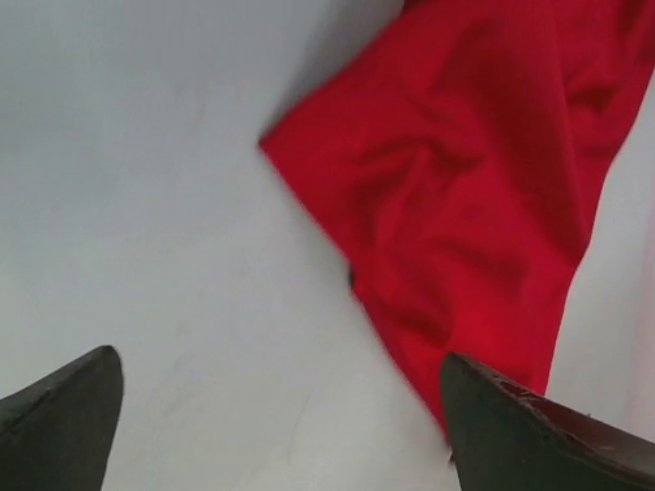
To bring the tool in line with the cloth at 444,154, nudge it right.
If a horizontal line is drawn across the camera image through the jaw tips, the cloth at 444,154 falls above it.
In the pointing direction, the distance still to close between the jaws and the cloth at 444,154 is 150 millimetres.
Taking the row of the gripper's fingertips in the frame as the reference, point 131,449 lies below it.
